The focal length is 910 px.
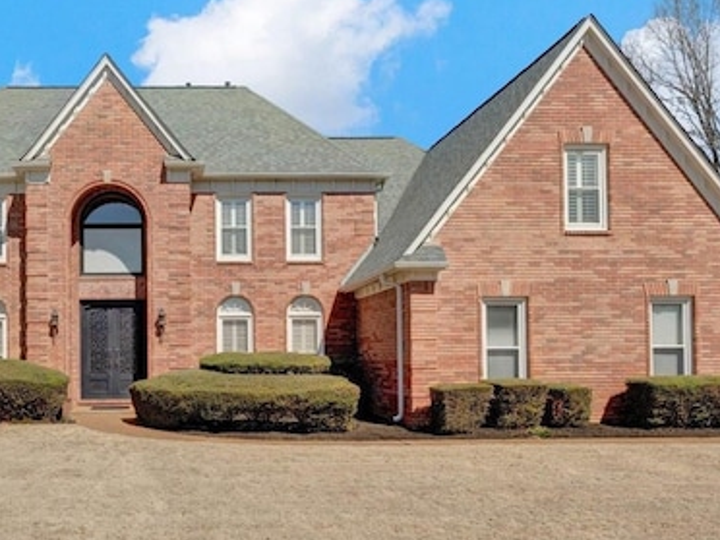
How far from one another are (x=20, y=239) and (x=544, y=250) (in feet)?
43.1

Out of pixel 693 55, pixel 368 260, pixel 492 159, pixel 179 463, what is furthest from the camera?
pixel 693 55

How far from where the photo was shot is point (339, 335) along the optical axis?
2350cm

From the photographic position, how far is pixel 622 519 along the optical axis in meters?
9.46

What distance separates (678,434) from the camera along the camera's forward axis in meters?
16.9

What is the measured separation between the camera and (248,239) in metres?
23.5

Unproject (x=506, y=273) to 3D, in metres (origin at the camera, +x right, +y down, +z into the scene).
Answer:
(2.86, 0.07, 18.21)

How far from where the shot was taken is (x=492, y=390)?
16.9 m

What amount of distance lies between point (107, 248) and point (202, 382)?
7701 millimetres

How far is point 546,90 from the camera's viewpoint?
1860 cm

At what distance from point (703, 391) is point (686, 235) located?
10.8 ft

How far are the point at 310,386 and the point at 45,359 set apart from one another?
806 cm

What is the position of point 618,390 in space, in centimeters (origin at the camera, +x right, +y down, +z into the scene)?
(504, 235, 1834)

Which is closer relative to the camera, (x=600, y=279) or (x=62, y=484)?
(x=62, y=484)

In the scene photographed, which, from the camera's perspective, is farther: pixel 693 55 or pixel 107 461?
pixel 693 55

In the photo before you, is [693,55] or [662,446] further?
[693,55]

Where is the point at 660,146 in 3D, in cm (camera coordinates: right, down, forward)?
(604, -250, 1887)

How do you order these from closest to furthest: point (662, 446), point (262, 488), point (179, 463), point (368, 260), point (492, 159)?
point (262, 488)
point (179, 463)
point (662, 446)
point (492, 159)
point (368, 260)

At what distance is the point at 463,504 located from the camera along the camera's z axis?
398 inches

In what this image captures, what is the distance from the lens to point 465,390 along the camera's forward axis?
657 inches

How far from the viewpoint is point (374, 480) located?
11.6 meters

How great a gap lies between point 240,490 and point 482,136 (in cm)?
1130

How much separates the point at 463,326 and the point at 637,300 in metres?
3.60
